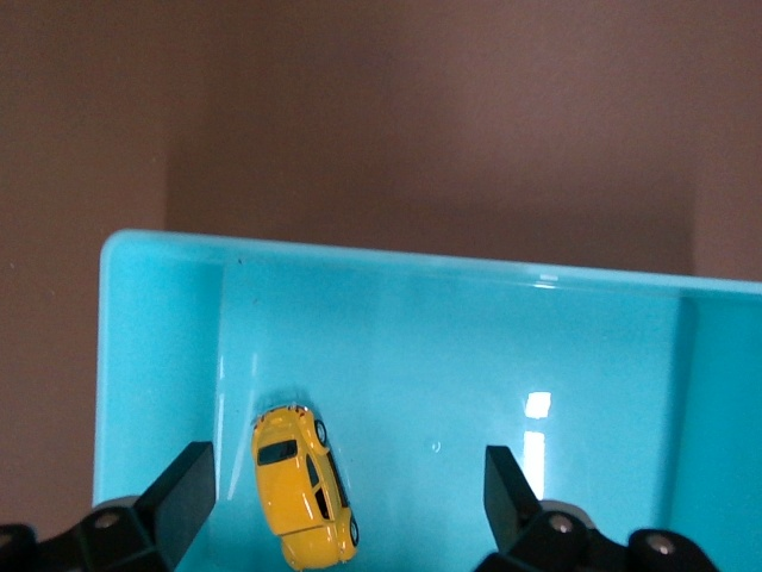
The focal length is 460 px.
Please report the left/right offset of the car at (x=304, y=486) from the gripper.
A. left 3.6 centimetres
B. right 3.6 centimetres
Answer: A. left 3.6 centimetres
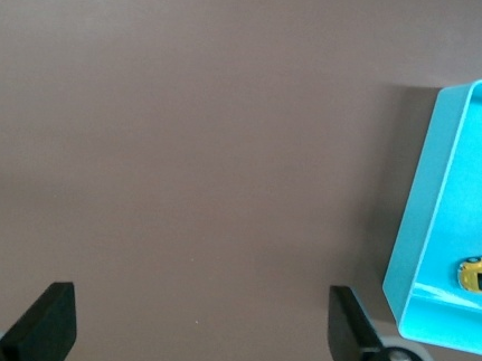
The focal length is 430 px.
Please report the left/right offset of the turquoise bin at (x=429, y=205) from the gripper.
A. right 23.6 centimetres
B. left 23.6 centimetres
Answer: A. right 23.6 centimetres
